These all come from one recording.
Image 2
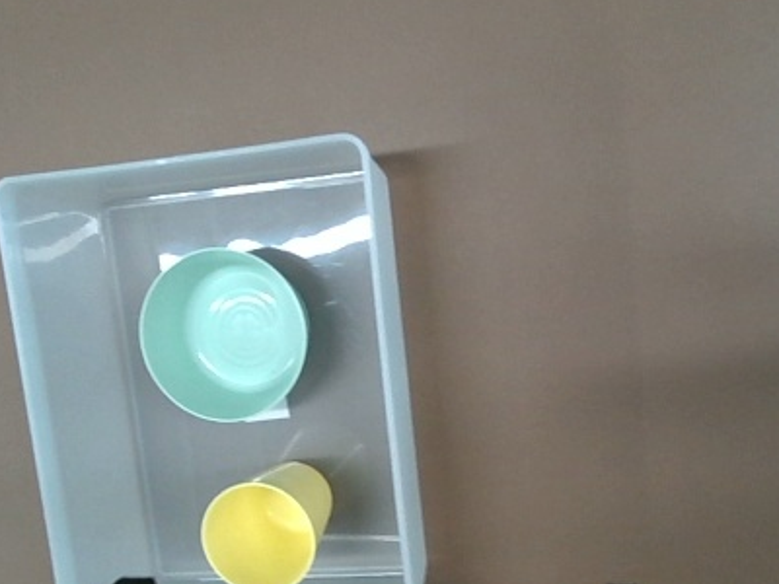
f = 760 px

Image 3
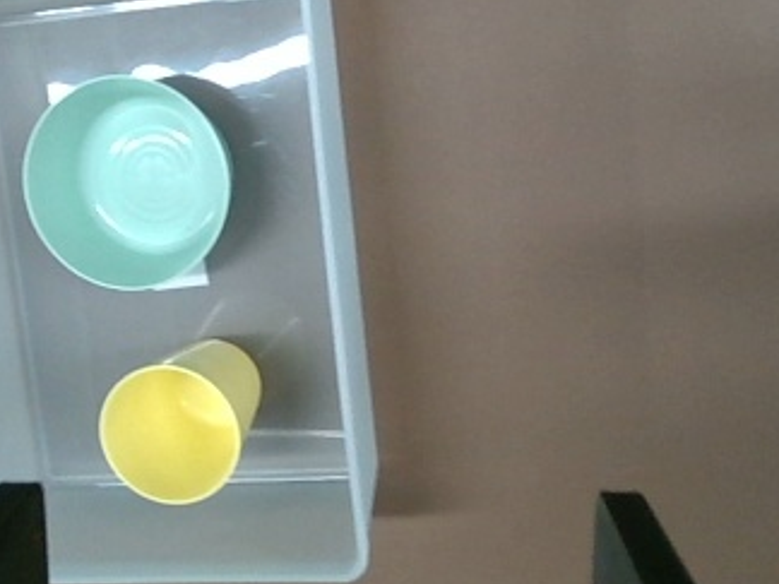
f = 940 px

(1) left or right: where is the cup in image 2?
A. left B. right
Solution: A
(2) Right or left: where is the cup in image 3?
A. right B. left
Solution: B
